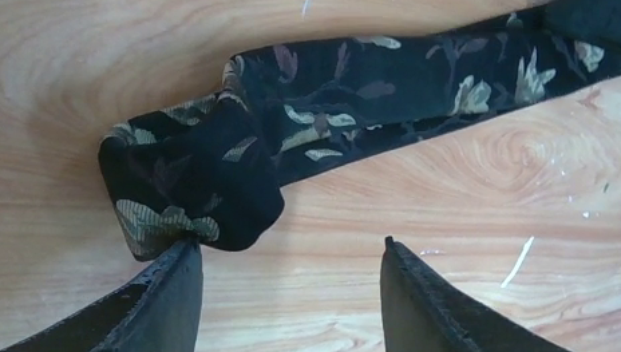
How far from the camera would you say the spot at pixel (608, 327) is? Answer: about 40.8 cm
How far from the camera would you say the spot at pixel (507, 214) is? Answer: about 29.3 cm
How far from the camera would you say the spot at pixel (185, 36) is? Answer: about 16.3 cm
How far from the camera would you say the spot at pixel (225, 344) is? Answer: about 19.4 cm
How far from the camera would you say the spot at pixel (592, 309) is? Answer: about 38.4 cm
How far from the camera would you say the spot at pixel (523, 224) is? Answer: about 30.5 cm
